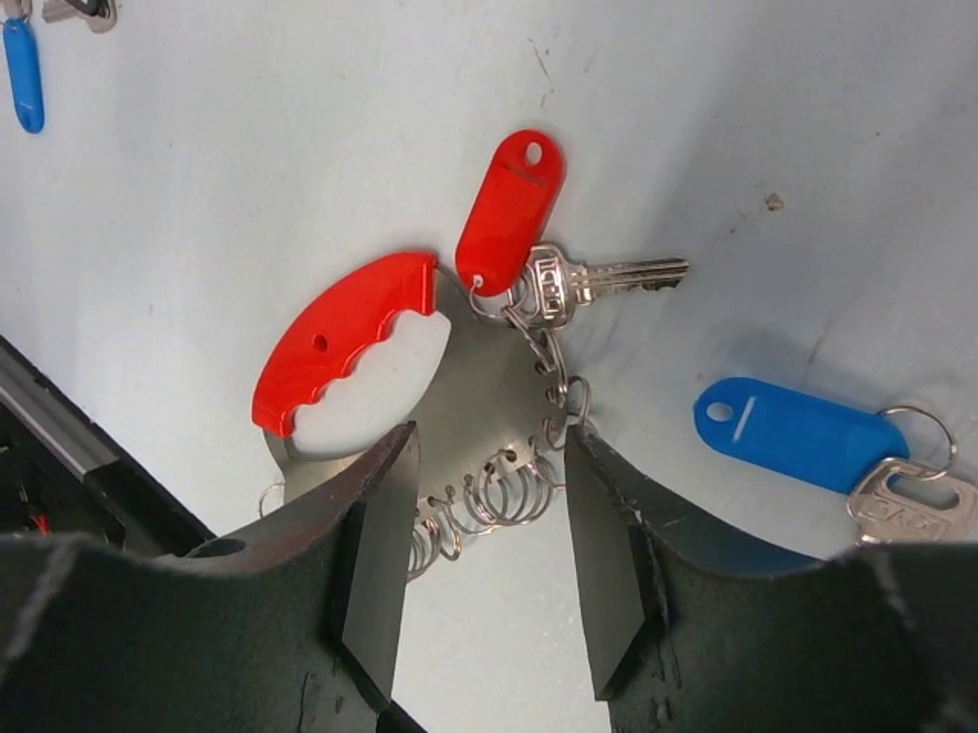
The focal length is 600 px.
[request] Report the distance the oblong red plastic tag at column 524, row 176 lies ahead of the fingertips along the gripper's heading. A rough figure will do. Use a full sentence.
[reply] Along where the gripper points, the separation between its tips and the oblong red plastic tag at column 524, row 176 is 6 centimeters.
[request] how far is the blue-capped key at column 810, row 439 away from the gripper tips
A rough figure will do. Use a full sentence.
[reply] The gap between the jaw tips and the blue-capped key at column 810, row 439 is about 8 centimeters.
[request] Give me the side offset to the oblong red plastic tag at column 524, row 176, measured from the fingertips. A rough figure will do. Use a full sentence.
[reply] The left/right gap between the gripper fingers and the oblong red plastic tag at column 524, row 176 measures 1 centimeter right.
